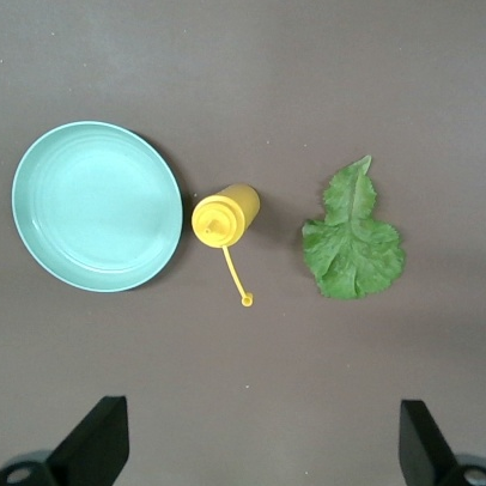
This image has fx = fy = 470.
Operator: To grab the leaf, should the gripper move toward the right or left side of the image?
(A) left
(B) right
Robot: (B)
Operator: When adding a border on one side to centre the leaf, which side is left without a border, right or left?
(A) left
(B) right
Robot: (A)
